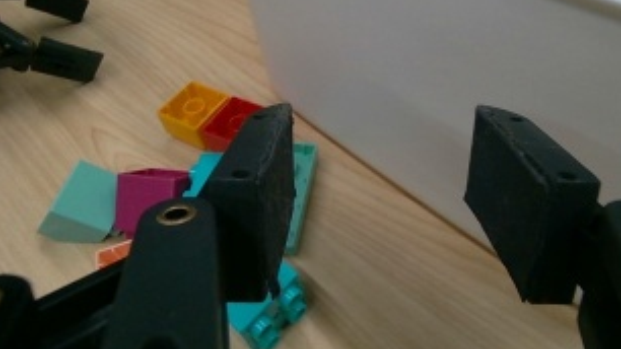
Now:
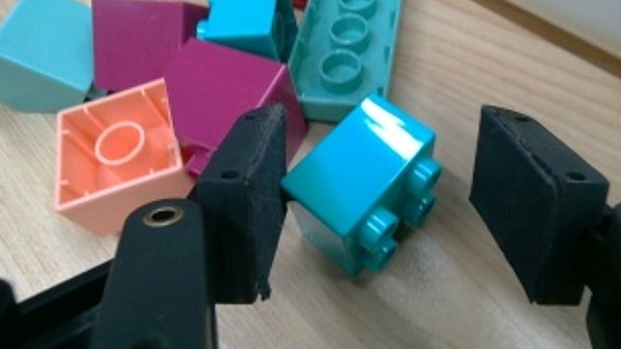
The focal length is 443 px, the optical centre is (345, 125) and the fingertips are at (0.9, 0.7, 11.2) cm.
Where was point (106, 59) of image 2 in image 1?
[123, 211]
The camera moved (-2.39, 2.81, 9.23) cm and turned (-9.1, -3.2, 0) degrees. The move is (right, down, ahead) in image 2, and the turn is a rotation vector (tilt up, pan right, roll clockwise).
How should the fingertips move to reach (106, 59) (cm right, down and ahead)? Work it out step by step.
In image 1: (123, 211)
Lens distortion: small
With the camera's turn undone = (123, 211) rotated by (9.1, 3.2, 0) degrees = (157, 138)
Shift in y = 138 − 59 = 79 px
Pixels from centre = 138 − 125 = 13 px
Depth = (focal length × move down − pixels from centre × move ahead) / shift = (443 × 2.81 − 13 × 9.23) / 79 = (1244.83 − 119.99) / 79 = 1124.84 / 79 = 14.2 cm
Right of the camera = (x − centre x) × depth / focal length = (106 − 345) × 14.2 / 443 = -7.7 cm
Down from the camera = (y − centre y) × depth / focal length = (59 − 125) × 14.2 / 443 = -2.1 cm
Offset = (right, down, depth) − fingertips = (-7.7, -2.1, 14.2) − (0.9, 0.7, 11.2) = (-8.6, -2.8, 3.0) cm
Is that point where the fingertips would close? no
